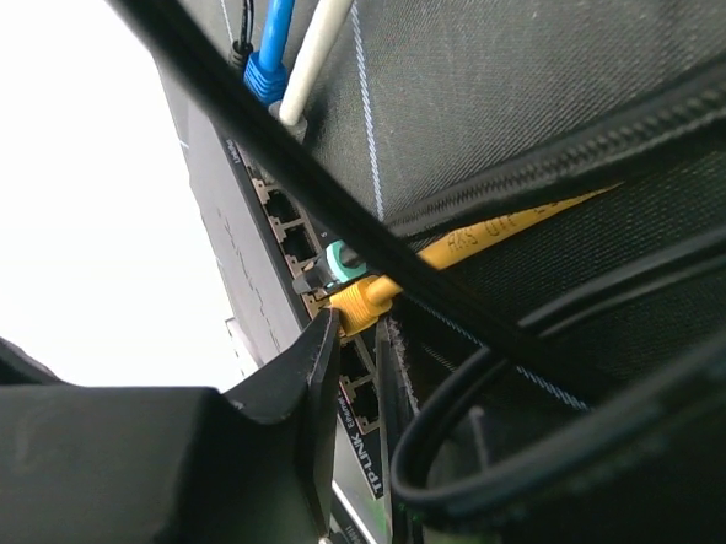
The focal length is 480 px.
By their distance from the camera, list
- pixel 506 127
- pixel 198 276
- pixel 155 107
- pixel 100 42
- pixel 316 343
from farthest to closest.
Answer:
1. pixel 198 276
2. pixel 155 107
3. pixel 100 42
4. pixel 316 343
5. pixel 506 127

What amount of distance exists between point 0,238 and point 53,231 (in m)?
0.039

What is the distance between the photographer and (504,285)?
9.9 centimetres

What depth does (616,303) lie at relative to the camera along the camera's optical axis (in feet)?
0.245

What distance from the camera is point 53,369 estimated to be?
1.551ft

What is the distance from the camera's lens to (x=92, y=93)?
404mm

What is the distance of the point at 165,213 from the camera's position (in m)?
0.469

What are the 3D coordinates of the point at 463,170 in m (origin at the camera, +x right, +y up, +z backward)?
(0.021, 0.021, -0.098)

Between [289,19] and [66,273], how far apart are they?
0.416m

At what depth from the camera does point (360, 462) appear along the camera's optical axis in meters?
0.154

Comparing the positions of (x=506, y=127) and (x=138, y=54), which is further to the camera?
(x=138, y=54)

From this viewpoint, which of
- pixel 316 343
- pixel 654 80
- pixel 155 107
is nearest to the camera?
pixel 654 80

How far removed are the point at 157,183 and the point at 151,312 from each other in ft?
0.447

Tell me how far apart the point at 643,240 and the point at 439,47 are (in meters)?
0.051

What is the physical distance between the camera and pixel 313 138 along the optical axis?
0.518ft

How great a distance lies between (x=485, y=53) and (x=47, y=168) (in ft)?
1.447

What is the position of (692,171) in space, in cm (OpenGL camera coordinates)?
(4.1, 1.3, -5.9)

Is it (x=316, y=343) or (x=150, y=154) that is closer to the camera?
(x=316, y=343)

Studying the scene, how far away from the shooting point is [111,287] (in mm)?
471

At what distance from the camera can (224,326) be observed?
1.793 feet

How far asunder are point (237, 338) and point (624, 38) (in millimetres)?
494

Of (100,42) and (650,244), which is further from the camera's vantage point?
(100,42)

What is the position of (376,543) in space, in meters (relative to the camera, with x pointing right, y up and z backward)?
(0.008, -0.163, -0.288)
